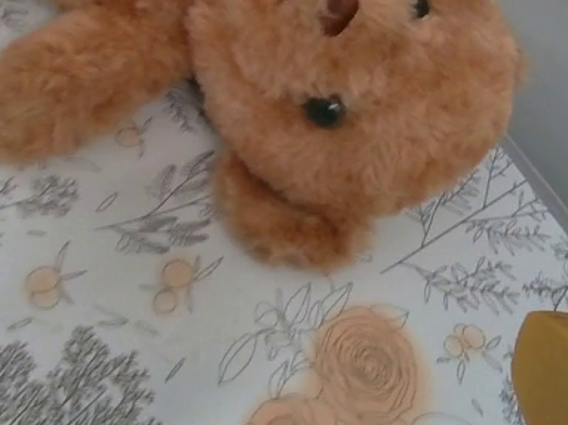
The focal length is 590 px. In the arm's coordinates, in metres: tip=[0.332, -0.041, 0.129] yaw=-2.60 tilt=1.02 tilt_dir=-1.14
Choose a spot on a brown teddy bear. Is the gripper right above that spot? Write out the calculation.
Brown teddy bear: at (349, 58)
Where the gripper would land: (168, 419)
Error right in the picture ≈ 0.044 m
Error up in the picture ≈ 0.096 m
Picture right, in the arm's axes = (cos(yaw), sin(yaw)) = (cos(-2.60), sin(-2.60)) = (-0.857, -0.516)
Picture up, in the arm's axes = (-sin(yaw), cos(yaw)) = (0.516, -0.857)
Move = error right * picture right + error up * picture up = 0.044 * (-0.857, -0.516) + 0.096 * (0.516, -0.857) = (0.012, -0.105) m
Target = tip + move = (0.332, -0.041) + (0.012, -0.105) = (0.344, -0.146) m
Distance to move = sqrt(0.012^2 + (-0.105)^2) = 0.106 m
Lined up (within 0.02 m)? 0.106 >= 0.02, so no
